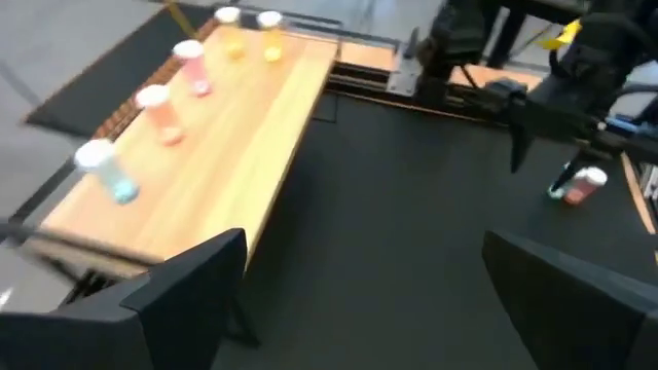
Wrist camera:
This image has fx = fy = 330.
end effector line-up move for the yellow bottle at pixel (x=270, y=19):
9.0 cm to the left, 11.5 cm up
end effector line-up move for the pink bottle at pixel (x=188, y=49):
17.3 cm to the left, 7.5 cm up
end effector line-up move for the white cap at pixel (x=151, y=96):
18.7 cm to the left, 3.0 cm up
